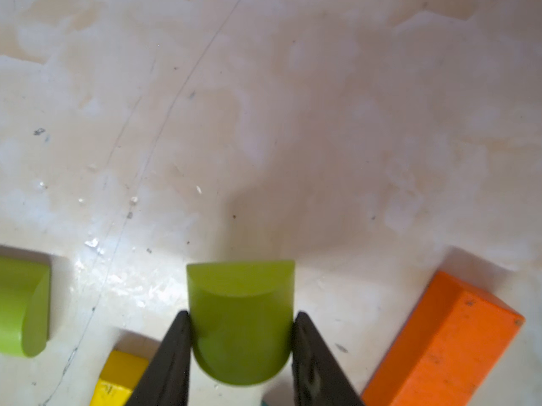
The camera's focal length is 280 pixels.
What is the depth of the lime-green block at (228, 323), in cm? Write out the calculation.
Actual size ≈ 3.2 cm
Opposite edges: (192, 325), (291, 322)
Apparent size = √((291 - 192)² + (325 - 322)²) = 99 px
Distance = focal length · actual size / apparent size = 280 · 3.2 / 99 = 9.1 cm
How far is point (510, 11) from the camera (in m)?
0.104
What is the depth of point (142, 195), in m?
0.112
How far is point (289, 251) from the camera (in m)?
0.118
